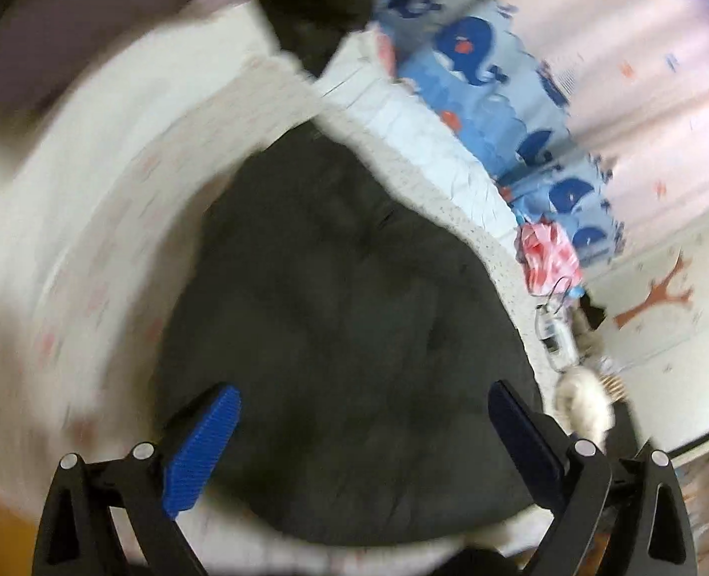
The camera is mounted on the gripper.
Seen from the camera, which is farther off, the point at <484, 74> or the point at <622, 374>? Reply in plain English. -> The farther one is the point at <622, 374>.
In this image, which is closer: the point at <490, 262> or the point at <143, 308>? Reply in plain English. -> That's the point at <143, 308>.
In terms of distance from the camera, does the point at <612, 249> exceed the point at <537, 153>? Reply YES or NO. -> YES.
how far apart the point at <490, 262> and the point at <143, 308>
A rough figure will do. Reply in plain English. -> Roughly 726 mm.
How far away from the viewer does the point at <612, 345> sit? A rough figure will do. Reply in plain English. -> I'd say 1297 mm.
